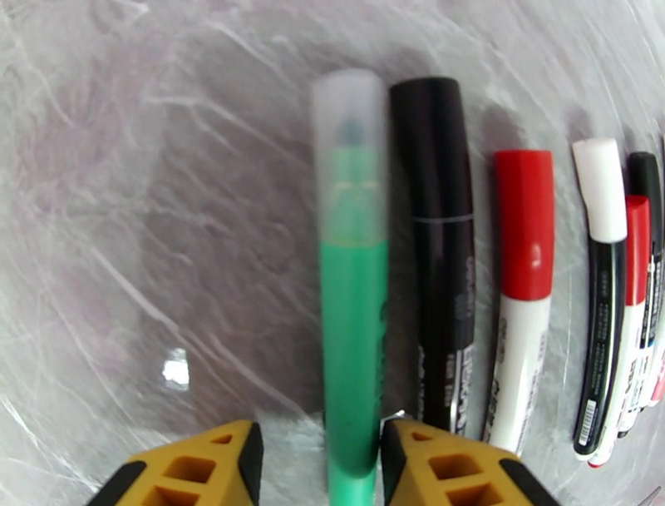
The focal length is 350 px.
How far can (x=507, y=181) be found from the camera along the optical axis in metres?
0.07

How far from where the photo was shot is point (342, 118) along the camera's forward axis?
67mm

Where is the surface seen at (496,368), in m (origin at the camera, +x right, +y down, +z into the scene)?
(0.050, 0.031, 0.090)

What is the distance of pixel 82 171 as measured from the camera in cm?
7.1

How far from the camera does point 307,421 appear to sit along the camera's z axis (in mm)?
95

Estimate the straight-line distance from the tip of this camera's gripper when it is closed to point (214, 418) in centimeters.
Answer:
3.5

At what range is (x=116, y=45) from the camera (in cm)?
6.4

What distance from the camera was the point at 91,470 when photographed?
9.4 centimetres

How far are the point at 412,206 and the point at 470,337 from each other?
0.04m

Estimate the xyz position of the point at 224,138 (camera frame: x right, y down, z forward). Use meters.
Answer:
(-0.023, -0.029, 0.075)

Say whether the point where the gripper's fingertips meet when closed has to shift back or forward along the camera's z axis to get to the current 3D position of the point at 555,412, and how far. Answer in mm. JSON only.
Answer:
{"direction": "forward", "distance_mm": 20}

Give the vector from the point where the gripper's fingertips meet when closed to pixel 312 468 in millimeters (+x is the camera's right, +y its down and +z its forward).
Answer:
(-7, 20, 10)

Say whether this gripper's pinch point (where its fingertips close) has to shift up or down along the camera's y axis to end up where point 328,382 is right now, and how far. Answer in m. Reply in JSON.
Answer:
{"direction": "up", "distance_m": 0.020}

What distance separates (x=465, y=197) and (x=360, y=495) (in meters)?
0.09

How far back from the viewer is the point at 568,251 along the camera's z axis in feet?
0.30

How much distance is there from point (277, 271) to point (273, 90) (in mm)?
43

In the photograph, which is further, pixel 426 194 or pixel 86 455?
pixel 86 455

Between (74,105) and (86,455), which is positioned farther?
(86,455)

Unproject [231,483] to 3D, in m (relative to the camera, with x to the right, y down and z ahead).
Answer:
(-0.020, 0.046, 0.060)

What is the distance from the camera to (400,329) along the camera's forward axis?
9.0 centimetres

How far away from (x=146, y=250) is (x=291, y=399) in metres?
0.06

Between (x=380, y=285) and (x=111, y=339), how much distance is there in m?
0.07

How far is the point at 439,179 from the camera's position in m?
0.07

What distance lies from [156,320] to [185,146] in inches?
1.77
